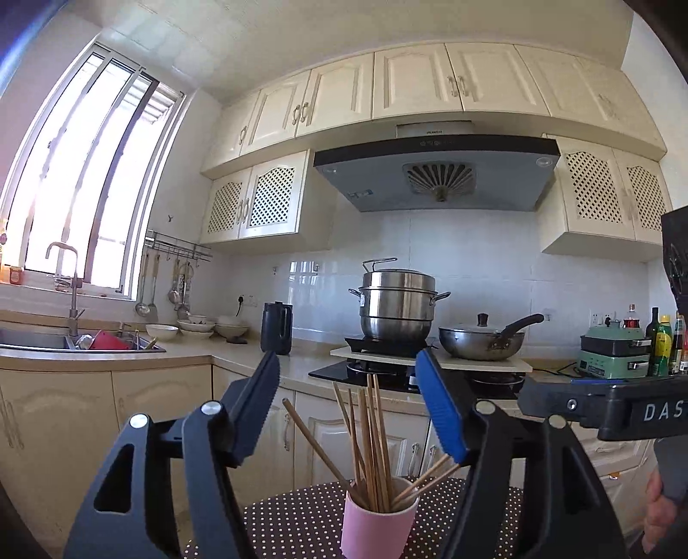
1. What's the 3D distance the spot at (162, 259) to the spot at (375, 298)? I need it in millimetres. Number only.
1175
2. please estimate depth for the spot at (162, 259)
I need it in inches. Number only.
47
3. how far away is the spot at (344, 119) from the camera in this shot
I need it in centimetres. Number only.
98
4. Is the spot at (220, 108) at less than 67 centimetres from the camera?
no
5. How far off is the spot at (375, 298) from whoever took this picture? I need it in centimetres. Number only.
90
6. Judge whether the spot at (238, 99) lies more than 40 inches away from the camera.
yes
